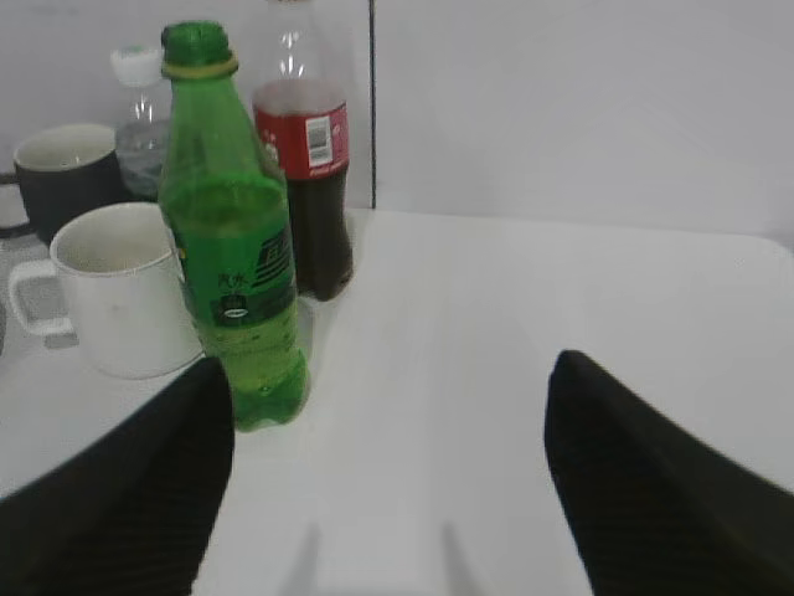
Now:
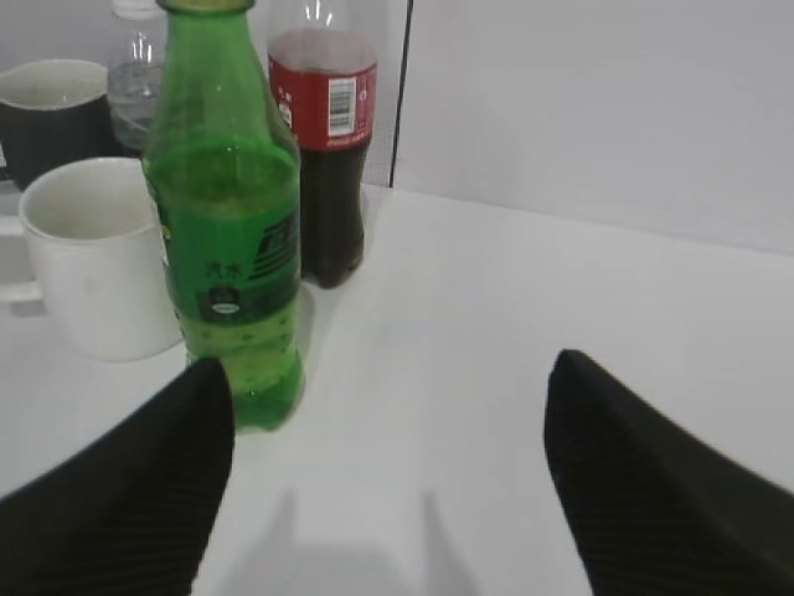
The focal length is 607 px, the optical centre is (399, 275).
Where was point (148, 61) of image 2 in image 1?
[149, 119]
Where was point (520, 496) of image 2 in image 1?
[502, 457]
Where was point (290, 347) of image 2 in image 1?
[294, 346]
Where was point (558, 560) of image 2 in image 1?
[537, 505]
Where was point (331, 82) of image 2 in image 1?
[308, 122]
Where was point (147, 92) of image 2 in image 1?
[150, 145]
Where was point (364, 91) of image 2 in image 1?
[337, 126]
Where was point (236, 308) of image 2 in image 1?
[244, 312]
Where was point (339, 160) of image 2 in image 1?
[322, 187]
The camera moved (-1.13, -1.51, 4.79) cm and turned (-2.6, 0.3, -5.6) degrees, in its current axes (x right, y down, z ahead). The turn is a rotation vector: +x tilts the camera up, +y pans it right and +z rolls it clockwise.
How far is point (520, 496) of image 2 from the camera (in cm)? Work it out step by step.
Same point in image 1: (502, 457)
Lens distortion: small
Corrected for the turn = (502, 457) rotated by (2.6, -0.3, 5.6) degrees = (481, 436)
Shift in y = 436 − 496 = -60 px
Pixels from centre = 436 − 275 = 161 px
Depth = (focal length × move down − pixels from centre × move ahead) / shift = (607 × (-1.51) − 161 × 4.79) / (-60) = (-916.57 − 771.19) / (-60) = -1687.76 / (-60) = 28.1 cm
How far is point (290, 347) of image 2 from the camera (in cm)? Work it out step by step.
Same point in image 1: (294, 346)
Lens distortion: small
Corrected for the turn = (294, 346) rotated by (2.6, -0.3, 5.6) degrees = (286, 308)
Shift in y = 308 − 347 = -39 px
Pixels from centre = 308 − 275 = 33 px
Depth = (focal length × move down − pixels from centre × move ahead) / shift = (607 × (-1.51) − 33 × 4.79) / (-39) = (-916.57 − 158.07) / (-39) = -1074.64 / (-39) = 27.6 cm
